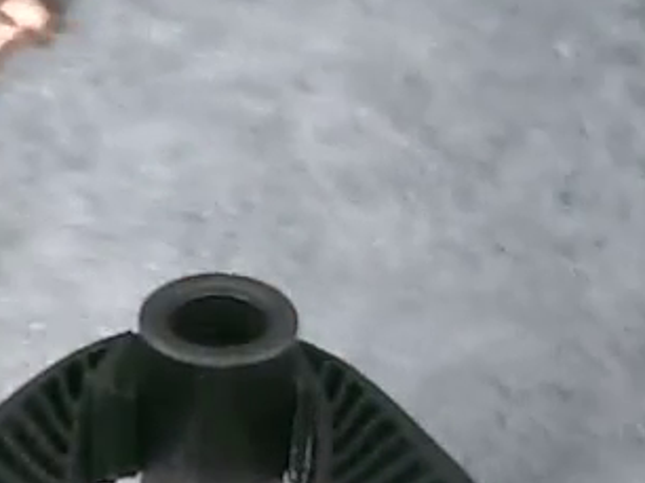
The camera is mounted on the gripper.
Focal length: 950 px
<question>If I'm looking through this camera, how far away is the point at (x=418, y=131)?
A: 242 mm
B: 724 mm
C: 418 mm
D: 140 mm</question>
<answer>A: 242 mm</answer>
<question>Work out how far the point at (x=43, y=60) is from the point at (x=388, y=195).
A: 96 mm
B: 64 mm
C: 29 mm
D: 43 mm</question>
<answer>A: 96 mm</answer>
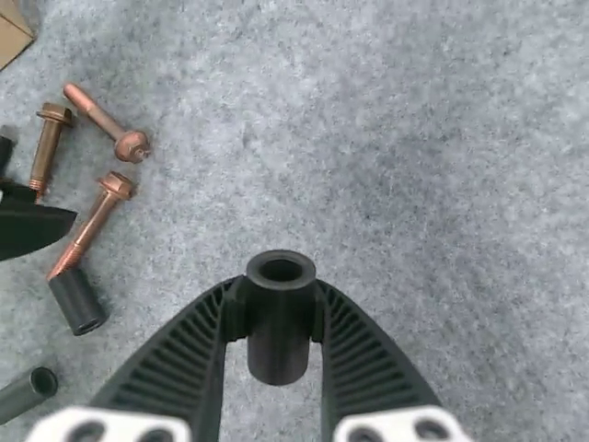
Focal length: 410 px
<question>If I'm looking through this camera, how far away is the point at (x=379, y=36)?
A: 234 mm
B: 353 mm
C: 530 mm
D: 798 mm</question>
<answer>A: 234 mm</answer>
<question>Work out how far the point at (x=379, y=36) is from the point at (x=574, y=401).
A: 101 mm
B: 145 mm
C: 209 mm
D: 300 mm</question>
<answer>C: 209 mm</answer>
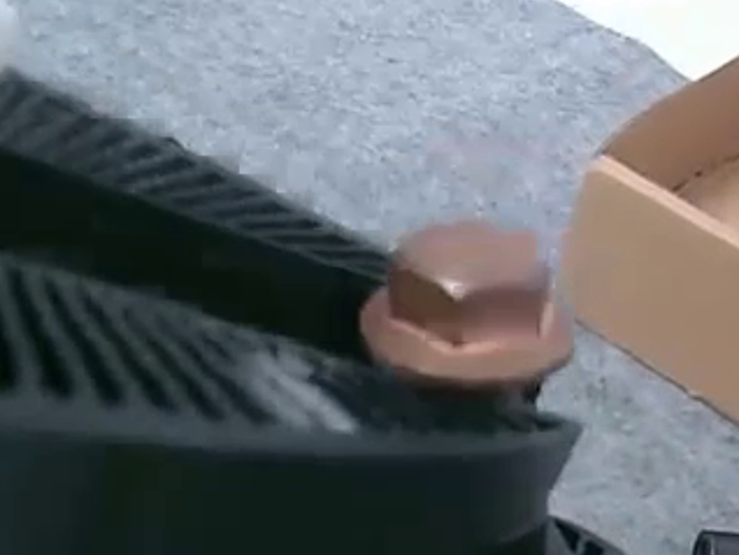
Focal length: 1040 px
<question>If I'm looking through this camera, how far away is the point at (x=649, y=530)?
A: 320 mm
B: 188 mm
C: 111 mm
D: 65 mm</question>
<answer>A: 320 mm</answer>
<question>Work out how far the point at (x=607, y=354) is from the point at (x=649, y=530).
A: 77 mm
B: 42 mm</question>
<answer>A: 77 mm</answer>
